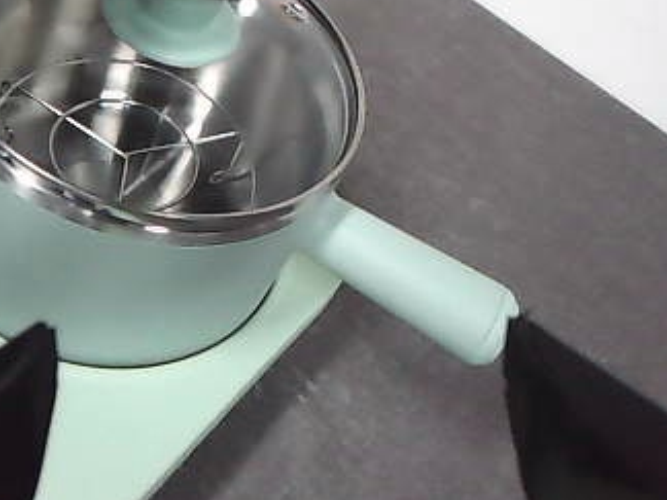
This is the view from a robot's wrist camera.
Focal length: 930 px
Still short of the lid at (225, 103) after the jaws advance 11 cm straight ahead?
Yes.
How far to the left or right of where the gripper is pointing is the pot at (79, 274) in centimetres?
left by 7
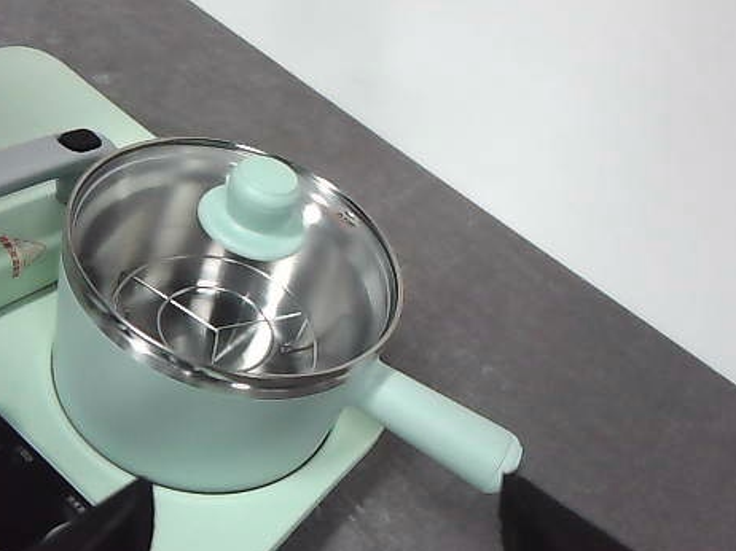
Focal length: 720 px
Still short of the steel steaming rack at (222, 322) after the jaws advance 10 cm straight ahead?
Yes.
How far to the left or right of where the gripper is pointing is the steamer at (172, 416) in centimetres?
left by 6
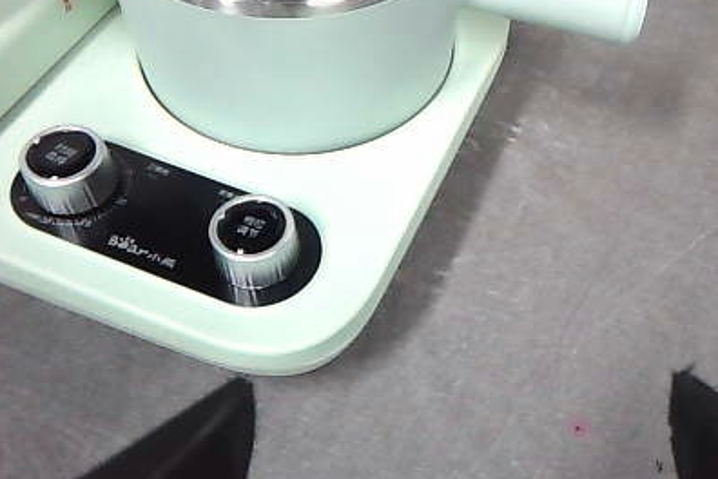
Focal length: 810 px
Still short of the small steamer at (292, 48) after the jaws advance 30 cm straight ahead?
No.
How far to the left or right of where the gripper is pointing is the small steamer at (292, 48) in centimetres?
left by 6
